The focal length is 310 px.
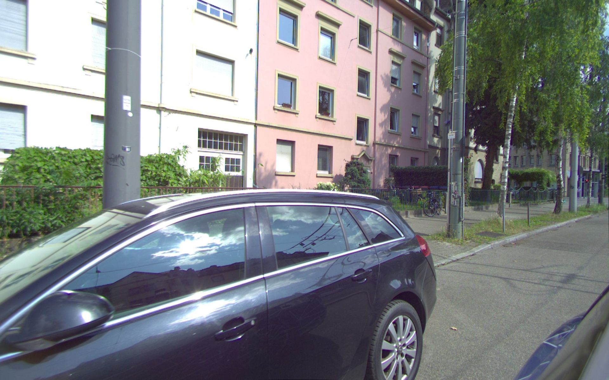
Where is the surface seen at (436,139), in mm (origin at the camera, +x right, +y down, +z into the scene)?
(11427, -3752, 26366)

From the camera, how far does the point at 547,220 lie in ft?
45.5

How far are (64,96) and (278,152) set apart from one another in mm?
8984

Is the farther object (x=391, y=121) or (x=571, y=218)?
(x=391, y=121)

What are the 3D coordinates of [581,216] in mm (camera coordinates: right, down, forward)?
(14379, 1496, 16132)

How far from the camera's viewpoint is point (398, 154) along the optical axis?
907 inches

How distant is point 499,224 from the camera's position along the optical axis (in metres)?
11.1

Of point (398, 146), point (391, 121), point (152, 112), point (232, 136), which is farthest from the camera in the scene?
point (391, 121)

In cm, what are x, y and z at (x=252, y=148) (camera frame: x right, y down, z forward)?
(-231, -176, 1498)

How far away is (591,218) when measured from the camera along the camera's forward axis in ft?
53.7

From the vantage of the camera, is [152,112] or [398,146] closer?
[152,112]

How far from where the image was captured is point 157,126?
12.3 metres

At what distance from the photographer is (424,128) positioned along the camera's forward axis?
25.1m

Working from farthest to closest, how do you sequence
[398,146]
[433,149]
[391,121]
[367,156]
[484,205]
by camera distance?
[433,149]
[391,121]
[398,146]
[367,156]
[484,205]

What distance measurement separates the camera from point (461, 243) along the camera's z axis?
8157mm

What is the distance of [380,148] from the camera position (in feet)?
70.3

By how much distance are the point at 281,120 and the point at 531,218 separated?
12171mm

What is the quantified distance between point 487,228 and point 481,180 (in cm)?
1943

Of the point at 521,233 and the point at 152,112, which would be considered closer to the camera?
the point at 521,233

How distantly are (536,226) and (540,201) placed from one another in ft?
57.1

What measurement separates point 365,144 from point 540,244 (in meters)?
12.9

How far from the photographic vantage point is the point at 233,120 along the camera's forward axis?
14342 millimetres

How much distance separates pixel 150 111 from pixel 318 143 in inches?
353
